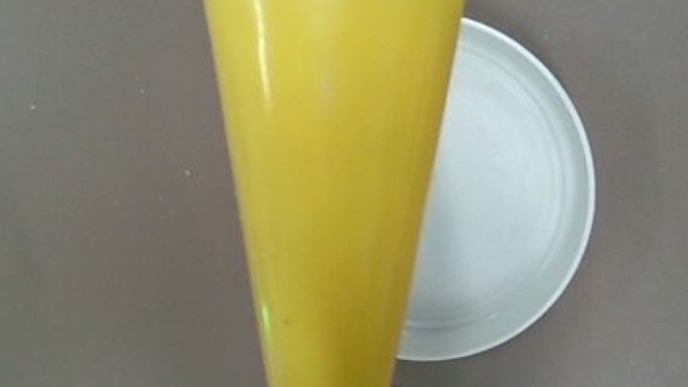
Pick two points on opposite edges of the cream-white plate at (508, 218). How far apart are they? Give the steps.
Physical size ≈ 16.3 cm
Edges: (483, 350), (538, 60)
Apparent size = √((538 - 483)² + (350 - 60)²) = 295 px
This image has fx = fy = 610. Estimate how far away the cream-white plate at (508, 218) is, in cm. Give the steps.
Depth = focal length · physical size / apparent size = 610 · 16.3 / 295 = 33.7 cm
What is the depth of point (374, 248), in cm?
9.6
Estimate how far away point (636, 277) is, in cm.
34.9
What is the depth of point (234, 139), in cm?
9.7
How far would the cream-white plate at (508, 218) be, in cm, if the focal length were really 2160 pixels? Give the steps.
Depth = focal length · physical size / apparent size = 2160 · 16.3 / 295 = 119.3 cm
